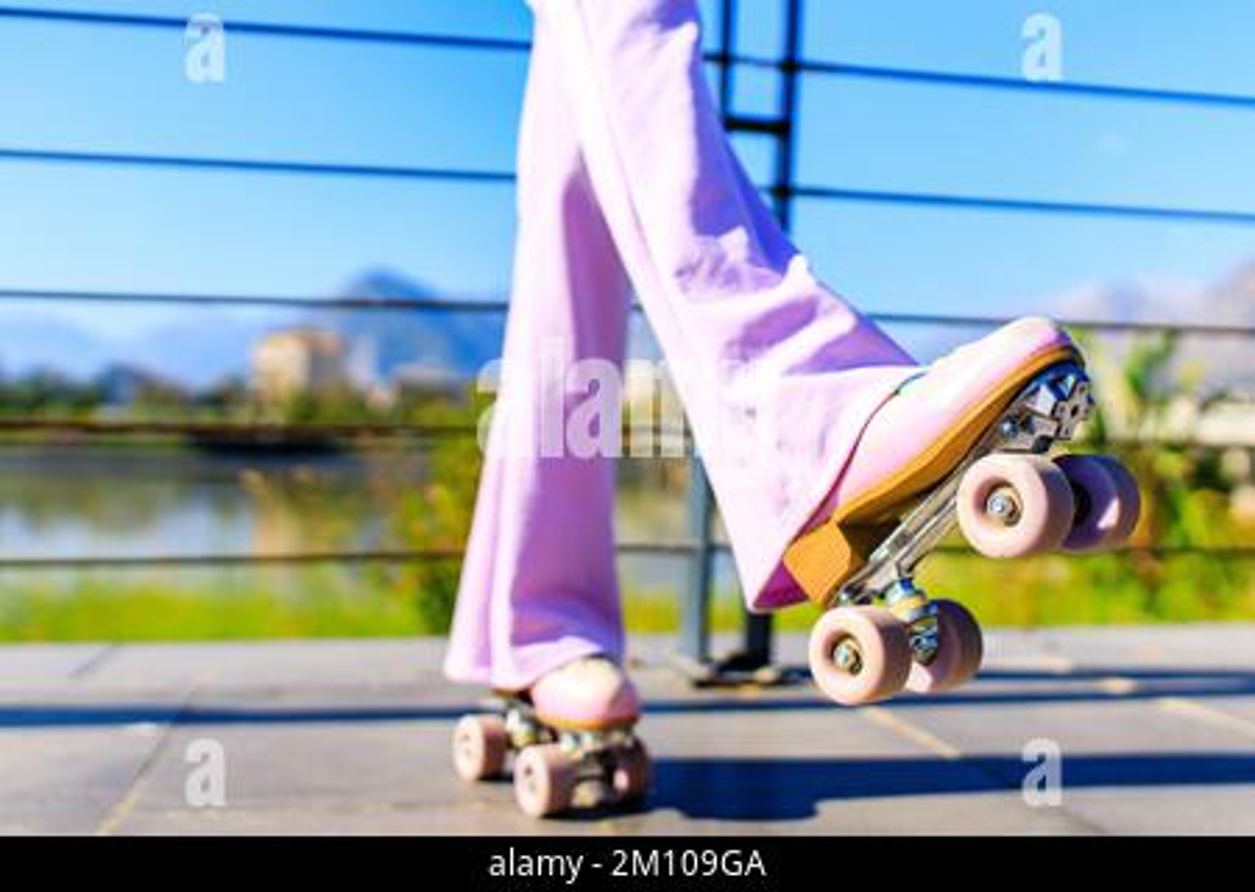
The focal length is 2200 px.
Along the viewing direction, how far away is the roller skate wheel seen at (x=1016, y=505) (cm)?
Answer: 116.7 centimeters.
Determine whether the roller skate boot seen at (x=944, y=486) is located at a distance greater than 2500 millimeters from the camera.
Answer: No.
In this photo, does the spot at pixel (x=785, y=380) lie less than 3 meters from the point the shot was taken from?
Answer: Yes.
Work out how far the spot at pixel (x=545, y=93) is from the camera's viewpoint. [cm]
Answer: 154.3 centimeters.
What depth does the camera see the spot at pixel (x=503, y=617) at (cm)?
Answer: 159.9 centimeters.
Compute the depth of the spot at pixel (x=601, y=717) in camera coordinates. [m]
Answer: 1.544 meters.
